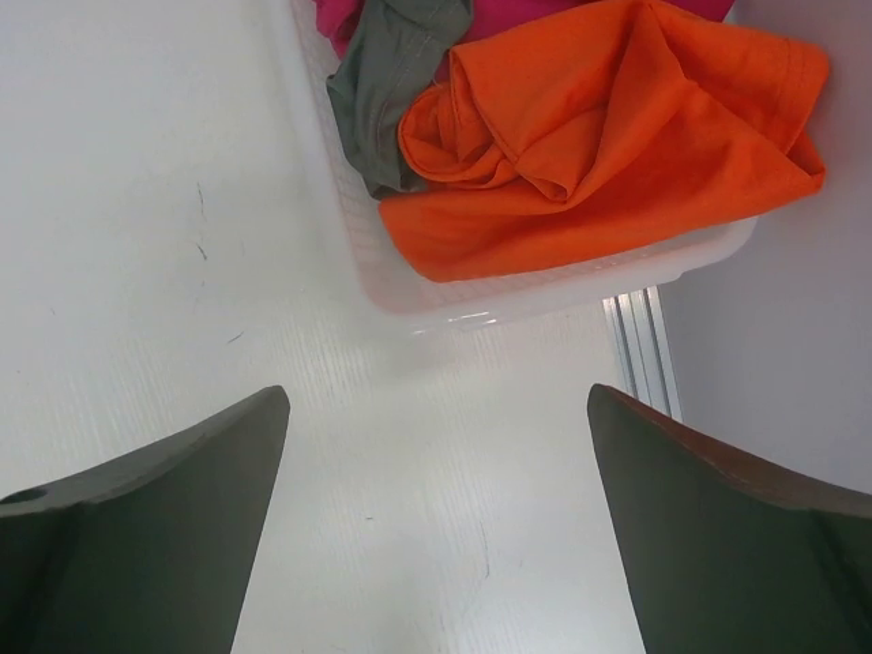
forward gripper travel left to the orange cloth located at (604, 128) ... 0.179 m.
the orange cloth lateral side vs the fingertips ... Right.
